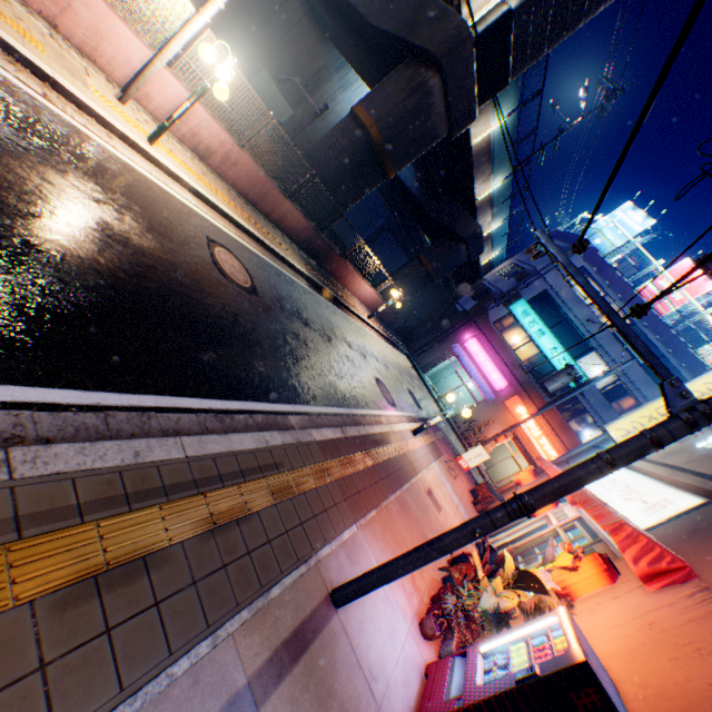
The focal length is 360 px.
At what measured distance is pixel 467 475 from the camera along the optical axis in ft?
60.6

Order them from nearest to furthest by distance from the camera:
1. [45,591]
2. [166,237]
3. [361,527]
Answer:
[45,591] < [361,527] < [166,237]

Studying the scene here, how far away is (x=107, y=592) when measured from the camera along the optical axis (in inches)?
90.1

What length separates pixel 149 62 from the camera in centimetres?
698

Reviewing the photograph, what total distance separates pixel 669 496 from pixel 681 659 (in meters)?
5.69

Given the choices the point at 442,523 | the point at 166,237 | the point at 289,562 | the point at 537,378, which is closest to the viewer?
the point at 289,562

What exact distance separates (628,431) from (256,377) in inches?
575

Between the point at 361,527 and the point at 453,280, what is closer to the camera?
the point at 361,527

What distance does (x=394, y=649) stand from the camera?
4551mm

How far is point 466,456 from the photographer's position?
1458cm

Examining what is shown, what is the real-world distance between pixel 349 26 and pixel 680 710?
22069 mm

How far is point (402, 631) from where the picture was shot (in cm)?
494

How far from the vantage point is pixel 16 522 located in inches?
82.9

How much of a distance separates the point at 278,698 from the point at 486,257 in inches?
1304

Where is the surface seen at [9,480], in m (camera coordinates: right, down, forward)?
(-2.13, 0.76, 2.19)

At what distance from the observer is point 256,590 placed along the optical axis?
3.27 meters

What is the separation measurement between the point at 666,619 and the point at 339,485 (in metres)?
4.70

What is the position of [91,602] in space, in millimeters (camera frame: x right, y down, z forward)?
(-1626, 1517, 2191)

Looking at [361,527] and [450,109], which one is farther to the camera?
[450,109]

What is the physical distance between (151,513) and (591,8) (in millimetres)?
21106

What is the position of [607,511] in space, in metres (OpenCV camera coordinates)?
(4.39, 2.70, 6.20)

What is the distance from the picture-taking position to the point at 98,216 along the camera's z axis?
483cm
